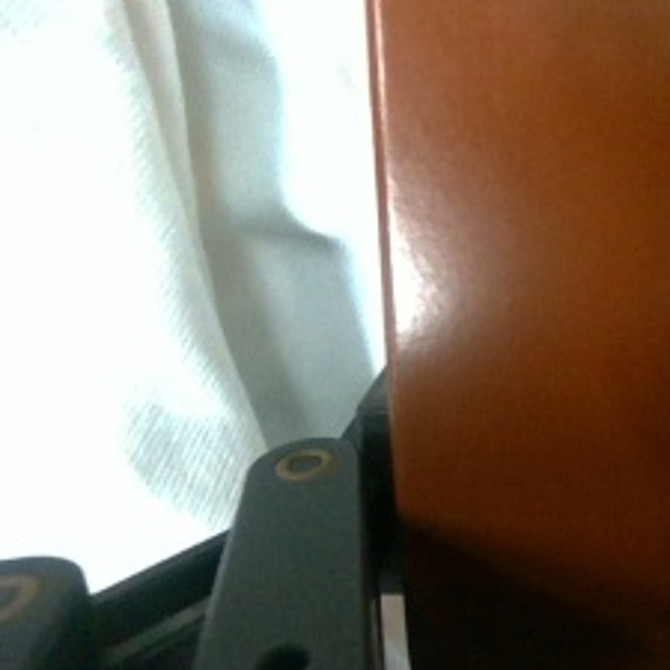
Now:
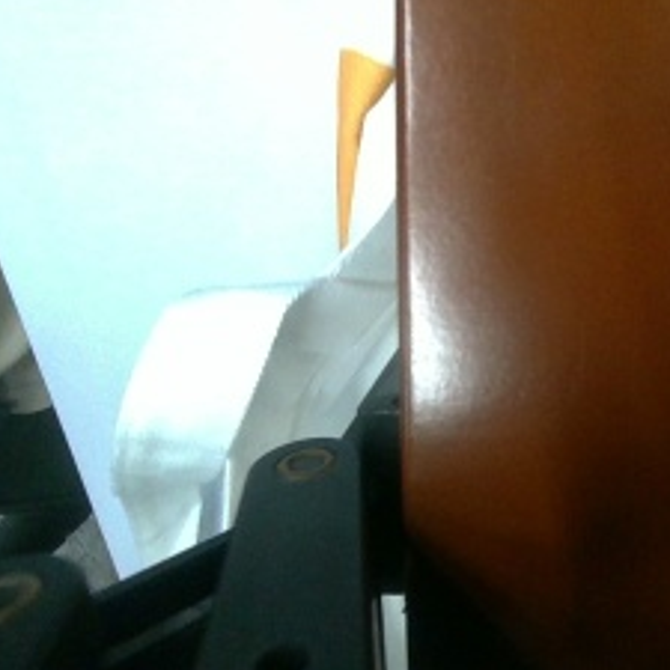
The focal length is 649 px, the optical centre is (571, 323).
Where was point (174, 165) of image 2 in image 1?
out of view
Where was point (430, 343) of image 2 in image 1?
moved
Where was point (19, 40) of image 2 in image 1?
out of view
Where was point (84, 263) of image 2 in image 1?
out of view
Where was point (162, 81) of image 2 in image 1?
out of view
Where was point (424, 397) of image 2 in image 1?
moved
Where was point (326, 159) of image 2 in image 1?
out of view
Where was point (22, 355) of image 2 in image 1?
out of view
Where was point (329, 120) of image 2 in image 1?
out of view
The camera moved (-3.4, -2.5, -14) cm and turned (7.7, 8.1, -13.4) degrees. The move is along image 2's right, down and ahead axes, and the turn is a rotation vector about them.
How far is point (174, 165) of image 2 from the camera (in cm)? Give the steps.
Match in image 1: out of view, so can't triangulate
Estimated depth ≈ 24.3 cm
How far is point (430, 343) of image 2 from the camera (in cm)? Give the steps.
Match in image 1: it moved, so can't triangulate
Estimated depth ≈ 7.0 cm
